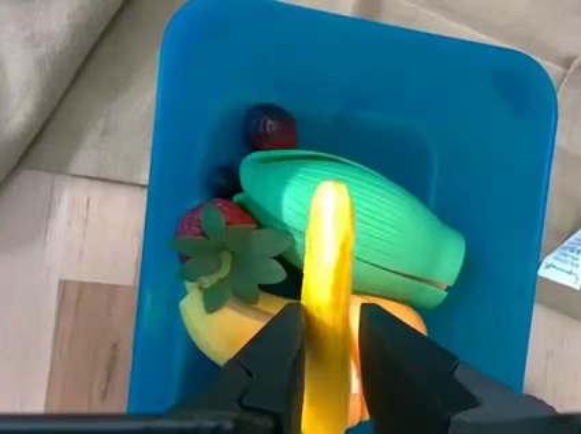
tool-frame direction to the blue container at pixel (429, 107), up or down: up
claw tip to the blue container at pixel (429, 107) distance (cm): 10.2
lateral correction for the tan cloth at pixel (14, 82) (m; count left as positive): 0.118
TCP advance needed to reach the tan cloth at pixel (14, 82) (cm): 8.2
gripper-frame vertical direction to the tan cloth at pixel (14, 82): up
